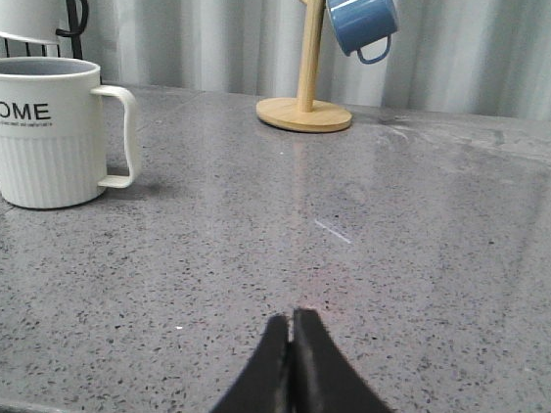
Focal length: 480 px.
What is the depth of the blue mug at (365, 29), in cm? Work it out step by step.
Physical size ≈ 7.2 cm
Endpoints: (334, 29), (396, 29)
Size in pixels = 396 − 334 = 62 px
Depth = focal length × physical size ÷ size in pixels = 480 × 7.2 ÷ 62 = 55.7 cm
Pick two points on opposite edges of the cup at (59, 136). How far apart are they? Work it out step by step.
Physical size ≈ 11.7 cm
Endpoints: (55, 58), (64, 205)
Size in pixels = √((64 − 55)² + (205 − 58)²) = 147 px
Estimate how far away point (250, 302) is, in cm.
26.7
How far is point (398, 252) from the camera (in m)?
0.330
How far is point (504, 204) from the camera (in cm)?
42.2
